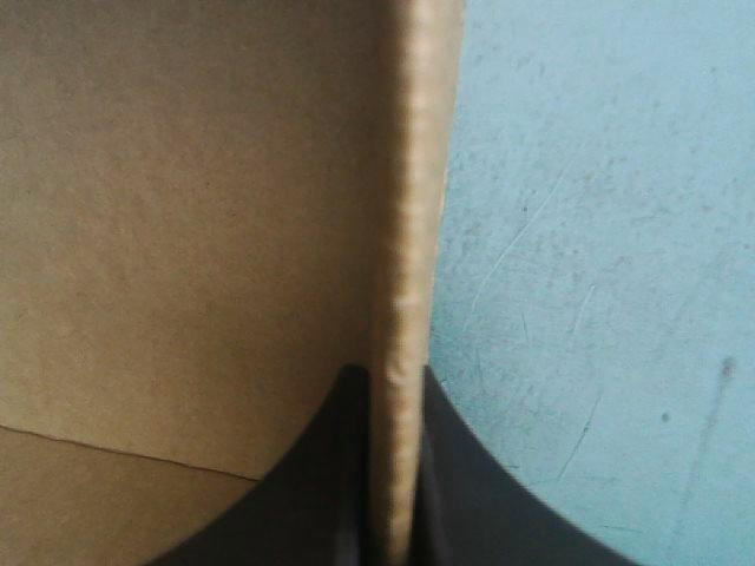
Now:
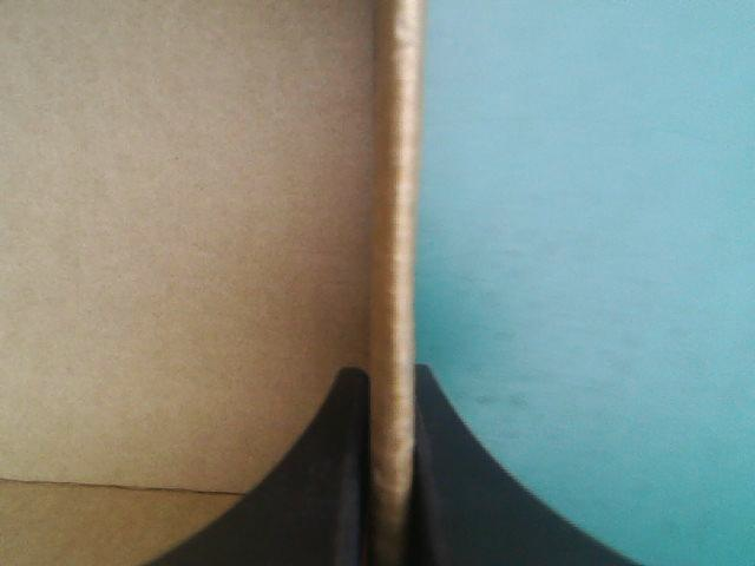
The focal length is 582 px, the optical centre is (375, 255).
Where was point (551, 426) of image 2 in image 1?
out of view
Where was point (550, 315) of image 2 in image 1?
out of view
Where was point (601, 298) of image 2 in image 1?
out of view
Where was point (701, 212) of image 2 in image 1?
out of view
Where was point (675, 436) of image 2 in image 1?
out of view
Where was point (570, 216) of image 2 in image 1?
out of view
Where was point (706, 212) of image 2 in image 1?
out of view
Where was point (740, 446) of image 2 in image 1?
out of view
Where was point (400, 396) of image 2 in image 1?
moved
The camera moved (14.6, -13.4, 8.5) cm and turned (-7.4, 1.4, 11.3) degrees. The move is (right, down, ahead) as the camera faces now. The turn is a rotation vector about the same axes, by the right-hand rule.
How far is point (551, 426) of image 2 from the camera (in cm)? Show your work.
Match in image 1: out of view, so can't triangulate
Depth ≈ 19.4 cm
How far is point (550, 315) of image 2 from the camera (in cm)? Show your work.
Match in image 1: out of view, so can't triangulate
Depth ≈ 19.1 cm
